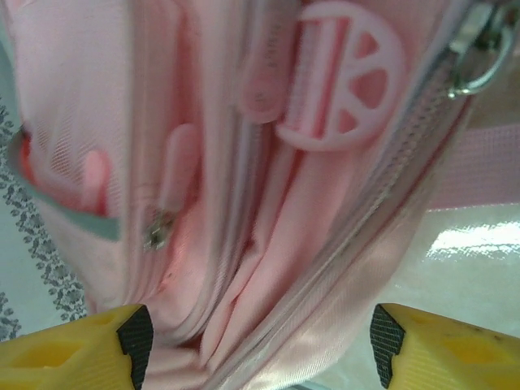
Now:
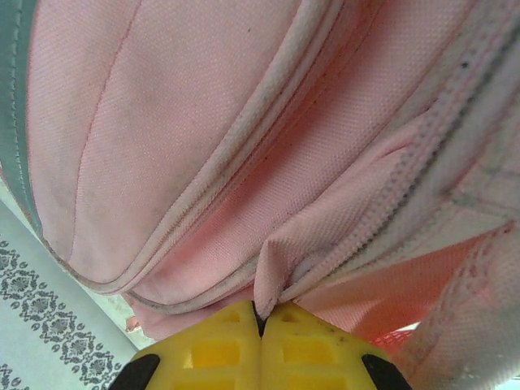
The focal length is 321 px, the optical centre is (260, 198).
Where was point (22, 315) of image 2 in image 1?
[19, 224]
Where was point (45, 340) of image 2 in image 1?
[33, 255]
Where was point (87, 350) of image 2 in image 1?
[68, 278]
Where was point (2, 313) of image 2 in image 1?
[1, 216]
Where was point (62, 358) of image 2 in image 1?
[43, 277]
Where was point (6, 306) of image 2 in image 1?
[6, 211]
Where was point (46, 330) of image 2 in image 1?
[36, 246]
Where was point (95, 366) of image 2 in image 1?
[71, 295]
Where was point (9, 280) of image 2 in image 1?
[16, 187]
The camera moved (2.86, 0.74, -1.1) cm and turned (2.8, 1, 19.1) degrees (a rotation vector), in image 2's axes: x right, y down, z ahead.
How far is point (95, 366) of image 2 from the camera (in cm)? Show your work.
Match in image 1: (71, 295)
Lens distortion: small
With the camera's turn undone = (71, 295) rotated by (-2.8, -1, -19.1) degrees = (106, 373)
Parallax in x = 106 - 95 = 11 px
Pixels from centre = 106 - 260 = -154 px
Depth = (focal length * move right - pixels from centre * move ahead) / parallax = (321 * 2.86 - (-154) * (-1.1)) / 11 = (918.06 - 169.4) / 11 = 748.66 / 11 = 68.1 cm
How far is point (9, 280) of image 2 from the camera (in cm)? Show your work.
Match in image 1: (16, 187)
Lens distortion: small
With the camera's turn undone = (16, 187) rotated by (-2.8, -1, -19.1) degrees = (18, 285)
Parallax in x = 18 - 9 = 9 px, too small to triangulate
Estimated depth: about 65.5 cm
